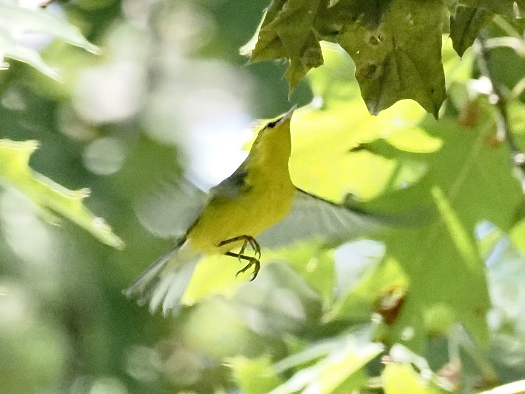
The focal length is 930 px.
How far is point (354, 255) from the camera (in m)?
0.514
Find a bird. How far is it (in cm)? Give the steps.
Location: (244, 220)
Edges: (125, 293), (299, 188)
Span in the image = √((299 - 125)² + (293 - 188)²) = 203 px
Actual span ≈ 9.3 cm
Distance from the camera = focal length × actual span / span in the image = 930 × 9.3 / 203 = 42.6 cm
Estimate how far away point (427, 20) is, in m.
0.301
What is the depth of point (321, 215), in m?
0.441
